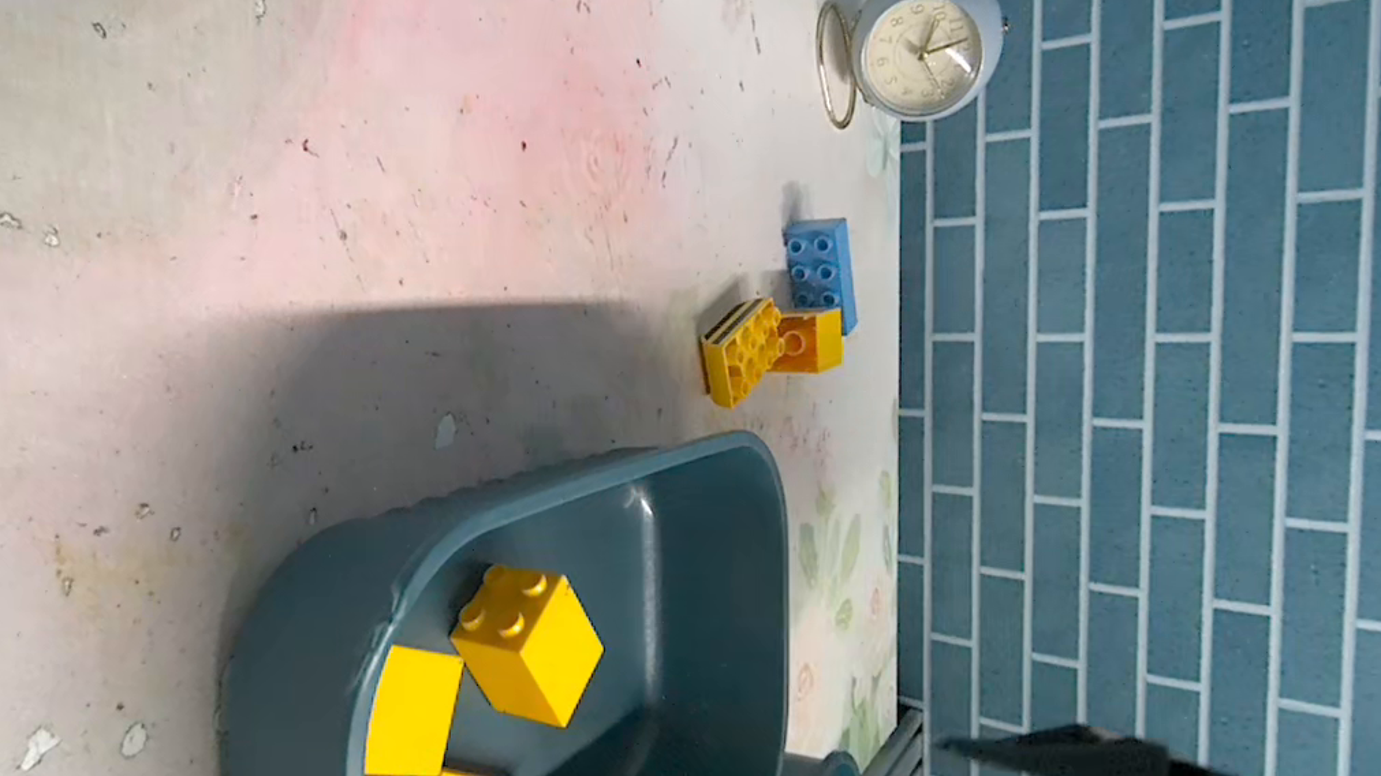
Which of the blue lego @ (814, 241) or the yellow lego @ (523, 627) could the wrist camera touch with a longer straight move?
the blue lego

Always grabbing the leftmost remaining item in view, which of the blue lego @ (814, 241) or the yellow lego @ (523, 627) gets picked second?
the blue lego

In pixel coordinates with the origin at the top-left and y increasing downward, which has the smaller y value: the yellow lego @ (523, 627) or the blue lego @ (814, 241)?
the blue lego

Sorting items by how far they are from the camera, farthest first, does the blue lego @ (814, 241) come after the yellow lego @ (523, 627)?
no

